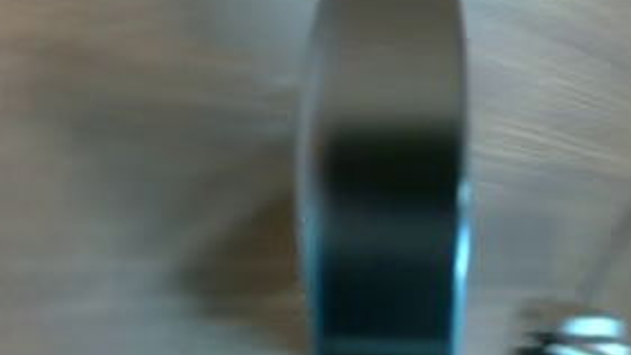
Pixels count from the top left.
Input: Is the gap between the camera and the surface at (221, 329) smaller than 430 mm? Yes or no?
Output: Yes.
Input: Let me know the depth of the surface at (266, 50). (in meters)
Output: 0.208 m, roughly.
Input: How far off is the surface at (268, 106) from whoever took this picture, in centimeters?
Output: The surface at (268, 106) sits about 22.2 cm away.
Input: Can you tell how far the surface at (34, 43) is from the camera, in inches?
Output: Around 6.9 in.
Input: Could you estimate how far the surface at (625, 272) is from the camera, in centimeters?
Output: I'd estimate 46.7 cm.
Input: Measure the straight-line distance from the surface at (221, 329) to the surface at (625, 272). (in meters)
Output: I'd say 0.302 m.
